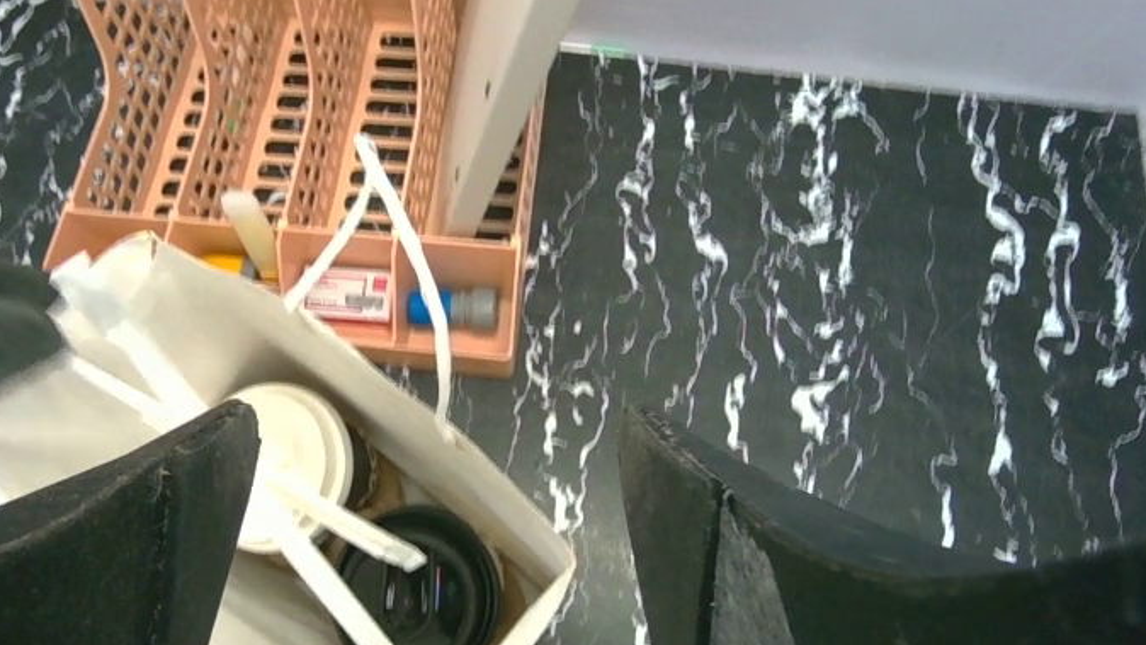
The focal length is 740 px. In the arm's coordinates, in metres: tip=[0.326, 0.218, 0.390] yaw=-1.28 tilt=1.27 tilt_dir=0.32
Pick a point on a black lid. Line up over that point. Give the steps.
Black lid: pixel (431, 605)
Where the gripper would land: (511, 557)
Gap right in the picture ~ -0.037 m
Gap up in the picture ~ -0.026 m
Picture right, in the arm's axes = (cos(yaw), sin(yaw)) = (cos(-1.28), sin(-1.28)) = (0.287, -0.958)
Picture up, in the arm's axes = (-sin(yaw), cos(yaw)) = (0.958, 0.287)
Move = gap right * picture right + gap up * picture up = -0.037 * (0.287, -0.958) + (-0.026) * (0.958, 0.287) = (-0.036, 0.028) m
New position = tip + move = (0.326, 0.218) + (-0.036, 0.028) = (0.290, 0.246) m
Length of the move = sqrt((-0.036)**2 + 0.028**2) = 0.046 m
Already lined up (within 0.02 m)? 0.046 >= 0.02, so no
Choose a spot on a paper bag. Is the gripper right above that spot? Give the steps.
Paper bag: pixel (41, 426)
Where the gripper would land: (511, 557)
Gap right in the picture ~ -0.181 m
Gap up in the picture ~ 0.041 m
Picture right, in the arm's axes = (cos(yaw), sin(yaw)) = (cos(-1.28), sin(-1.28)) = (0.287, -0.958)
Picture up, in the arm's axes = (-sin(yaw), cos(yaw)) = (0.958, 0.287)
Move = gap right * picture right + gap up * picture up = -0.181 * (0.287, -0.958) + 0.041 * (0.958, 0.287) = (-0.013, 0.185) m
New position = tip + move = (0.326, 0.218) + (-0.013, 0.185) = (0.313, 0.403) m
Length of the move = sqrt((-0.013)**2 + 0.185**2) = 0.185 m
Lined up (within 0.02 m)? 0.185 >= 0.02, so no
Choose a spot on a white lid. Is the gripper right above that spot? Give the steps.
White lid: pixel (301, 424)
Where the gripper would land: (511, 557)
Gap right in the picture ~ -0.105 m
Gap up in the picture ~ 0.064 m
Picture right, in the arm's axes = (cos(yaw), sin(yaw)) = (cos(-1.28), sin(-1.28)) = (0.287, -0.958)
Picture up, in the arm's axes = (-sin(yaw), cos(yaw)) = (0.958, 0.287)
Move = gap right * picture right + gap up * picture up = -0.105 * (0.287, -0.958) + 0.064 * (0.958, 0.287) = (0.031, 0.119) m
New position = tip + move = (0.326, 0.218) + (0.031, 0.119) = (0.357, 0.337) m
Length of the move = sqrt(0.031**2 + 0.119**2) = 0.123 m
Lined up (within 0.02 m)? 0.123 >= 0.02, so no
